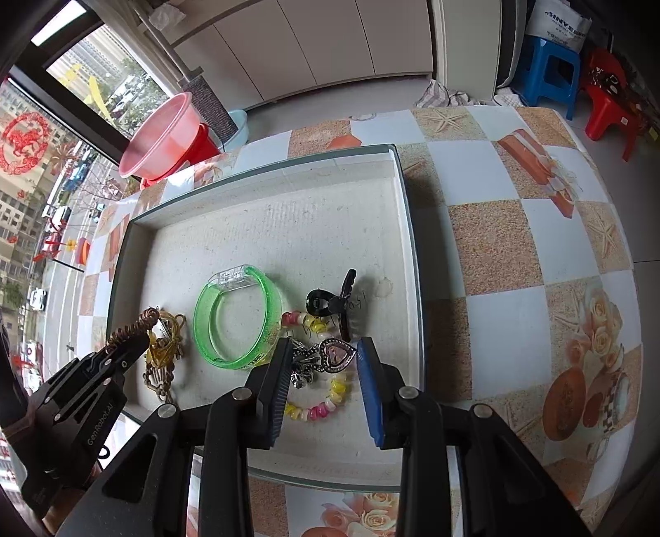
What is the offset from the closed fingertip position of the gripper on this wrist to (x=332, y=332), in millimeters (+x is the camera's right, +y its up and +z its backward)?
(5, 5, -29)

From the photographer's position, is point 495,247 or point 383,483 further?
point 495,247

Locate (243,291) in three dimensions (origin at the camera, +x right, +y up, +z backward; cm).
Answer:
(-6.1, -0.7, -18.8)

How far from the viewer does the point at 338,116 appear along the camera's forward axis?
973 mm

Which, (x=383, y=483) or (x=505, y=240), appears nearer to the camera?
(x=383, y=483)

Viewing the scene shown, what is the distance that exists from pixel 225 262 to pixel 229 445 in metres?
0.171

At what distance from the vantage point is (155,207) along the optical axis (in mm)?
213

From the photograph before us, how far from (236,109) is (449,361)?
1.473 meters

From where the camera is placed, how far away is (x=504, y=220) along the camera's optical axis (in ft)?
0.473

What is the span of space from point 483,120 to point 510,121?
0.034 metres

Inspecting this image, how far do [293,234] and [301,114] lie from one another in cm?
115.8

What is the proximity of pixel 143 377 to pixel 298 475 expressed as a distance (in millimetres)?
179

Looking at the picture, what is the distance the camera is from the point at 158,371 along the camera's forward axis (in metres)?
0.194

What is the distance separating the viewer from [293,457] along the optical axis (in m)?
0.144

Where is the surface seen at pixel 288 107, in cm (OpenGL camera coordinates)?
(-18.1, 90.8, -108.4)

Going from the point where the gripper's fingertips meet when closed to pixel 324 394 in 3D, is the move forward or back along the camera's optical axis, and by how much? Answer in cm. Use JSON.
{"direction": "forward", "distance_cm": 2.1}

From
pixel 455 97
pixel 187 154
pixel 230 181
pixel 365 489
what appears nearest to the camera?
pixel 365 489

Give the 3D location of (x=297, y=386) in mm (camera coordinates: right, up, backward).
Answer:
(-17, -67, -153)

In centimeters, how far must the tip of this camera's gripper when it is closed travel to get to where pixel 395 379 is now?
5.0

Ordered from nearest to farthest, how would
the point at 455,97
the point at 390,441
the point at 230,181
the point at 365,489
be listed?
the point at 390,441 → the point at 365,489 → the point at 230,181 → the point at 455,97

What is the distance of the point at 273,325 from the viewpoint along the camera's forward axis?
153 millimetres

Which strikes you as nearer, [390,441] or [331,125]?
[390,441]

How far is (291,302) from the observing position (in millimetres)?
174

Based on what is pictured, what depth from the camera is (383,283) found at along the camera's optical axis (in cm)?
16.1

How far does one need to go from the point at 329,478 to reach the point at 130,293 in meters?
0.270

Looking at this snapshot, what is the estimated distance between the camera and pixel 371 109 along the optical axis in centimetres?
93.5

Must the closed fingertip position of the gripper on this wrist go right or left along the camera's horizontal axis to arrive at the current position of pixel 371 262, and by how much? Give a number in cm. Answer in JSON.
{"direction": "right", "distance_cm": 3.1}
